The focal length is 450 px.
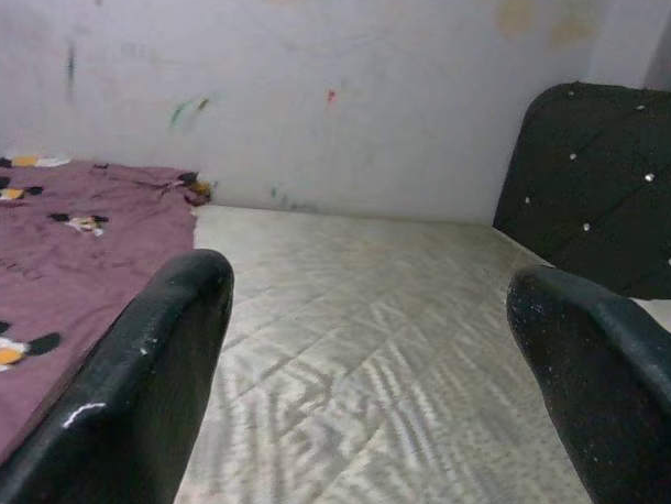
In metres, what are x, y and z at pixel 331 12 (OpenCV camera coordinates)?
(-0.011, -0.704, 1.309)

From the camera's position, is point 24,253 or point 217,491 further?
point 24,253

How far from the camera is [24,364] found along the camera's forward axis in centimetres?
63.8

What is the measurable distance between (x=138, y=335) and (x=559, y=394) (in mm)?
73

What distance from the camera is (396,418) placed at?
2.208ft

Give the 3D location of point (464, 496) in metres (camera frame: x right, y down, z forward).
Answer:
(0.163, 0.309, 0.562)

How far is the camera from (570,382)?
0.255 ft

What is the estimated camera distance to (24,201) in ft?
3.580

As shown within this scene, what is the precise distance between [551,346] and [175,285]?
2.79 inches

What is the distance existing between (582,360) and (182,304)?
0.223 ft

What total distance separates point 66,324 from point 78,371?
783 mm

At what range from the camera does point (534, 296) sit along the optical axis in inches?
3.62

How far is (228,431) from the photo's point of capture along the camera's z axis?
600 millimetres

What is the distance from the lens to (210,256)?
96 mm

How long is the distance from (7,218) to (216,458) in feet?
2.648

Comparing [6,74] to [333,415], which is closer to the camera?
[333,415]

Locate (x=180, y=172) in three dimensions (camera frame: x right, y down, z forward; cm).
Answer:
(-46.8, -24.2, 136.4)

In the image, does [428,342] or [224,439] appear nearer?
[224,439]

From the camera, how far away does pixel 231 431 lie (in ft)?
1.973

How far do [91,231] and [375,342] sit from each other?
0.692m

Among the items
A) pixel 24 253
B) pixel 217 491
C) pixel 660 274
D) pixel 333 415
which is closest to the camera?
pixel 217 491

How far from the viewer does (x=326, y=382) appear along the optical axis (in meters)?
0.723

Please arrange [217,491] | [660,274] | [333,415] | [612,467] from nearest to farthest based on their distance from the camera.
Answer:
1. [612,467]
2. [217,491]
3. [333,415]
4. [660,274]
